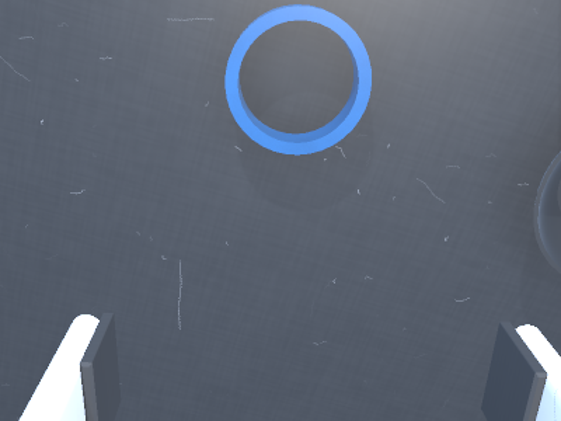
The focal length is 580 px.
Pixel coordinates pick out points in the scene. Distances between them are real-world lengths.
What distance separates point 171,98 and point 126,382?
242mm

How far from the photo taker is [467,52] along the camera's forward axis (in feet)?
1.27

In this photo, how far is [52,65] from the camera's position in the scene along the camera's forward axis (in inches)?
15.13

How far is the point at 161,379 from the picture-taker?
0.48 meters

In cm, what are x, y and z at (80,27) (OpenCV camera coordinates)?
(-13.0, -11.9, 37.6)

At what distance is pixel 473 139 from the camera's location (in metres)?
0.41

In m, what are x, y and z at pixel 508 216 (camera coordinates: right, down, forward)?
(0.165, 0.005, 0.431)

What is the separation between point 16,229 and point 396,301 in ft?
0.96

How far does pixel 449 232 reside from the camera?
1.426 feet

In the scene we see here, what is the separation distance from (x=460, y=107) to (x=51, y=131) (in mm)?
282

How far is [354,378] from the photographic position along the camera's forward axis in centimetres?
48.2

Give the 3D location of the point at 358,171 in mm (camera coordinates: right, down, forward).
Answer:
(55, -27, 416)

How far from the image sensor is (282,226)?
0.43m

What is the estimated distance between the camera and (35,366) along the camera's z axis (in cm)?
47.3

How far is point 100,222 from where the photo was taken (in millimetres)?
426
